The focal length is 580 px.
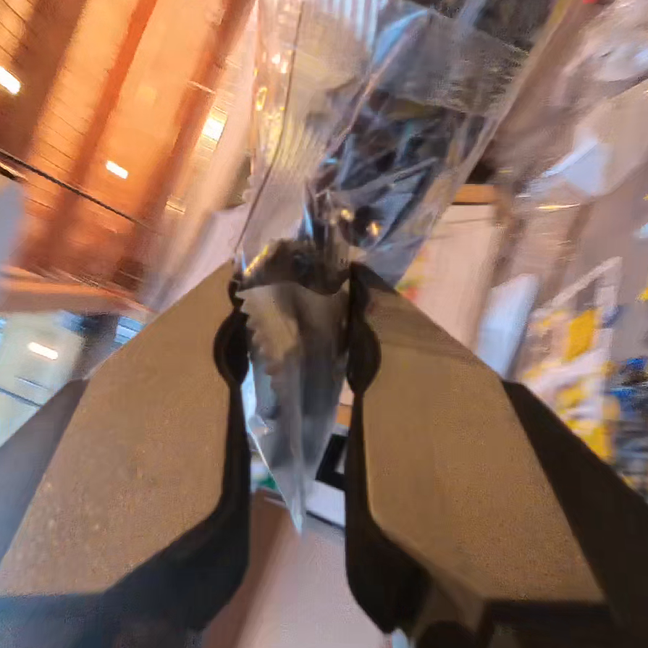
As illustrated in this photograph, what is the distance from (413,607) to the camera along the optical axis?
70mm

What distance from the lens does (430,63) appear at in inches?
4.09

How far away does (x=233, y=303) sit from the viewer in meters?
0.11

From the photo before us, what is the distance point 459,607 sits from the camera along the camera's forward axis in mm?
65

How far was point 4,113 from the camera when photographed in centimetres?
425.8

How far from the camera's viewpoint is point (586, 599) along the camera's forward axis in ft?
0.21

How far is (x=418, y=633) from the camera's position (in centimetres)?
6.7

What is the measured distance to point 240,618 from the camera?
678 mm

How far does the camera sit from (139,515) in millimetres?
72
